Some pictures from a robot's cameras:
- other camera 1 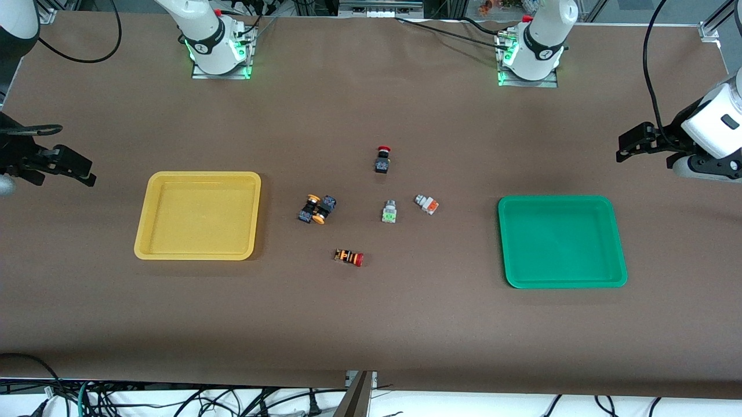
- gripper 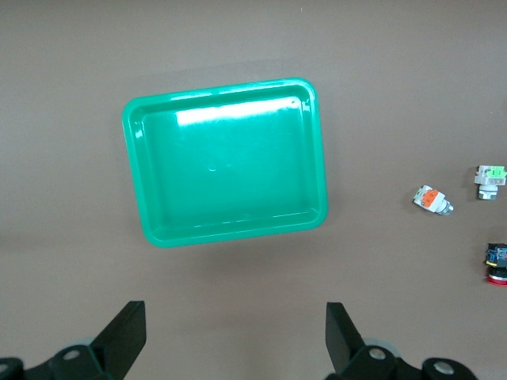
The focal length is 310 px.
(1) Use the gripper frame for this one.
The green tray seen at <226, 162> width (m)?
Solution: About 0.330 m
